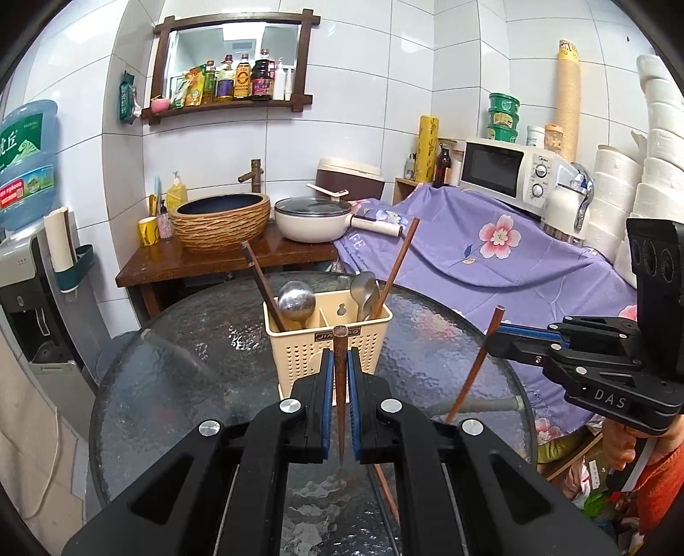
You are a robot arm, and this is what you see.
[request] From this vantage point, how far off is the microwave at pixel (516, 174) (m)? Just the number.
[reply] 0.748
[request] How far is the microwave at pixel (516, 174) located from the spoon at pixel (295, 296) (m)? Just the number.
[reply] 0.929
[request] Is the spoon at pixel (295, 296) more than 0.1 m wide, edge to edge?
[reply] Nope.
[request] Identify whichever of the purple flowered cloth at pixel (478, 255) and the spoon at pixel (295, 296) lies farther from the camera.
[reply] purple flowered cloth
